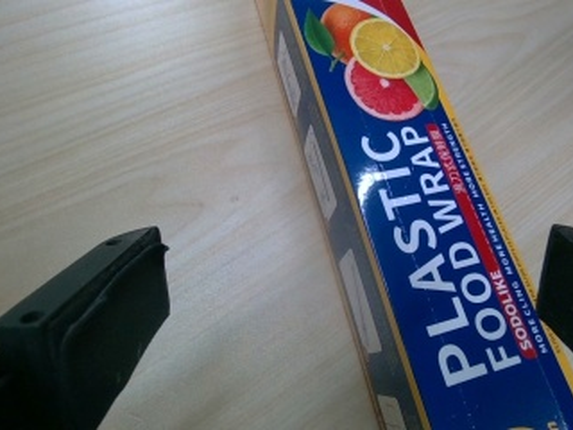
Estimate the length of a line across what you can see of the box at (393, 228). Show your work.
Physical span ≈ 6.3 cm
Edge pixels: (334, 256), (485, 186)
Span in pixels = sqrt((485 - 334)^2 + (256 - 186)^2) = 166 px
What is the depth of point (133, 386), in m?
0.140
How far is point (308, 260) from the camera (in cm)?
17.1
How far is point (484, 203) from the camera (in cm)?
13.5
